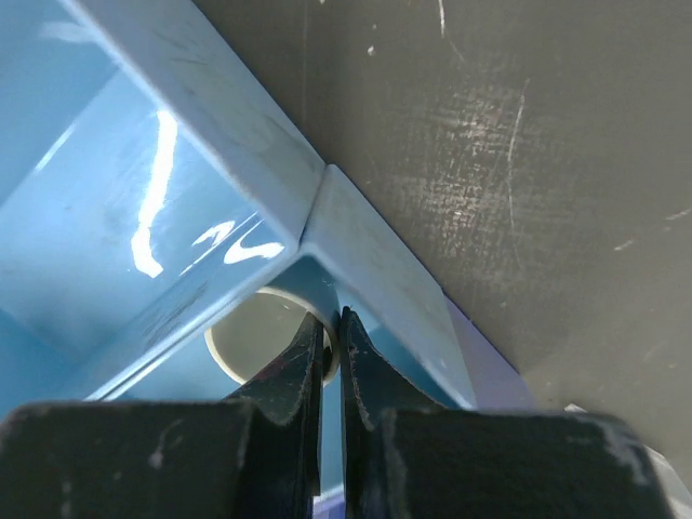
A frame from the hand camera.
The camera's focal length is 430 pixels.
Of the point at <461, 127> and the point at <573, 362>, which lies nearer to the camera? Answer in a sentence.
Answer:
Measured from the camera, the closer of the point at <461, 127> and the point at <573, 362> is the point at <461, 127>.
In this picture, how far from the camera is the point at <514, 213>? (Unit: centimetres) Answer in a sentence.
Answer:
From where the picture was taken, the point at <514, 213> is about 16.5 centimetres away.
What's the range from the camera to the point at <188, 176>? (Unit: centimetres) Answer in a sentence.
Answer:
From the lens, the point at <188, 176> is about 16.1 centimetres away.
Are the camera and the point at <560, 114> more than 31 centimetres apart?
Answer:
nope
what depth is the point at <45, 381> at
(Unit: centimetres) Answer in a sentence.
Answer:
Looking through the camera, the point at <45, 381> is about 19.6 centimetres away.
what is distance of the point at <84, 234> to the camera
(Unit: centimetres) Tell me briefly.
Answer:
The depth at the point at <84, 234> is 17.5 centimetres.
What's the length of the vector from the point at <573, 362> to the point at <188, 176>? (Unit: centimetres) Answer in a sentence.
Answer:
The Euclidean distance from the point at <573, 362> to the point at <188, 176> measures 19.2 centimetres.
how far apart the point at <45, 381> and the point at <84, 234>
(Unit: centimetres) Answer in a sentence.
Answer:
Taking depth into account, the point at <45, 381> and the point at <84, 234> are 7.7 centimetres apart.
